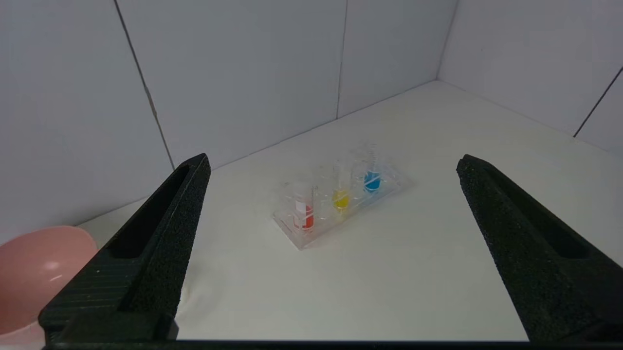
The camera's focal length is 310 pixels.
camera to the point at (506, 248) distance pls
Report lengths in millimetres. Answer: About 90 millimetres
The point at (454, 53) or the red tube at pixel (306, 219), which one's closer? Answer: The red tube at pixel (306, 219)
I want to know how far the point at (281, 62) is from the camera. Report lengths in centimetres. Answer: About 58.4 centimetres
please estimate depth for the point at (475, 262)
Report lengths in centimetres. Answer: About 47.9 centimetres
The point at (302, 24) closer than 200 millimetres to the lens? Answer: No
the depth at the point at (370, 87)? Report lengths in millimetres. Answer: About 779 millimetres
